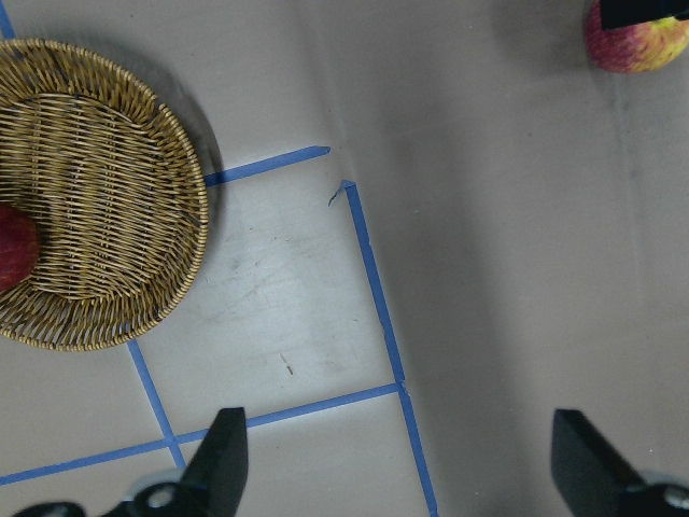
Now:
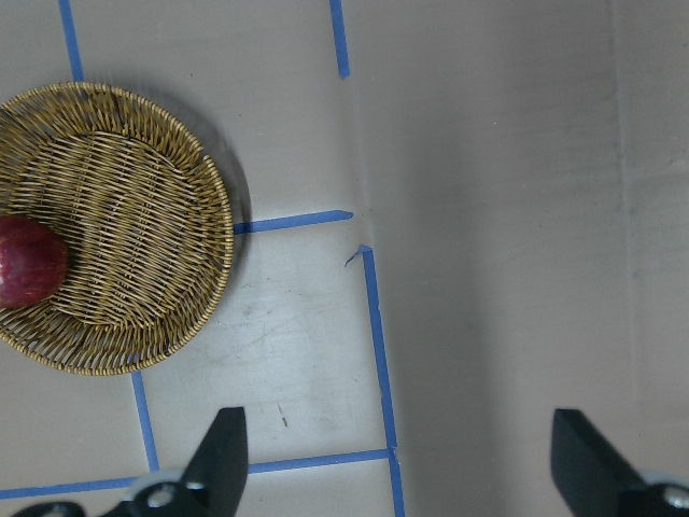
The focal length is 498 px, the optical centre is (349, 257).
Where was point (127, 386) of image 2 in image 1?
[125, 355]
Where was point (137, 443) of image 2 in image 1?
[145, 410]
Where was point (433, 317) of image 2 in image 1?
[427, 245]
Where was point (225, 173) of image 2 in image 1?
[187, 122]
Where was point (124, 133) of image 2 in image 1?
[70, 91]
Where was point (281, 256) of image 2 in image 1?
[261, 203]
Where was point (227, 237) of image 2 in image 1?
[199, 190]
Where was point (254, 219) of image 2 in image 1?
[226, 167]
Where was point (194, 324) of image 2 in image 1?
[180, 286]
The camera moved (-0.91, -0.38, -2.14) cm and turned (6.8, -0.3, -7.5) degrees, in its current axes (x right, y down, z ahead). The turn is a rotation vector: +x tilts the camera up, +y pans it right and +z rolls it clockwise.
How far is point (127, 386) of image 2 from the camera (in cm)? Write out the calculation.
Same point in image 1: (125, 355)
Lens distortion: small
Corrected for the turn = (125, 355) rotated by (-6.8, 0.3, 7.5) degrees = (107, 386)
Shift in x = 107 − 127 = -20 px
Pixels from centre = 107 − 349 = -242 px
Depth = (focal length × move right − pixels from centre × move ahead) ÷ shift = (498 × (-0.91) − (-242) × (-2.14)) ÷ (-20) = (-453.18 − 517.88) ÷ (-20) = -971.06 ÷ (-20) = 48.6 cm
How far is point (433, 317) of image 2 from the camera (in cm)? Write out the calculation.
Same point in image 1: (427, 245)
Lens distortion: small
Corrected for the turn = (427, 245) rotated by (-6.8, 0.3, 7.5) degrees = (427, 315)
Shift in x = 427 − 433 = -6 px, too small to triangulate
Estimated depth ≈ 46.8 cm
